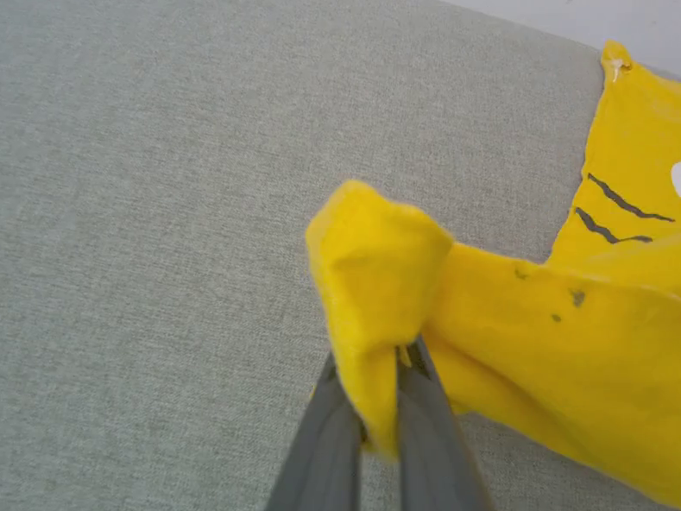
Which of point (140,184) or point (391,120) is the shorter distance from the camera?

Out of point (140,184) and point (391,120), closest to the camera is point (140,184).

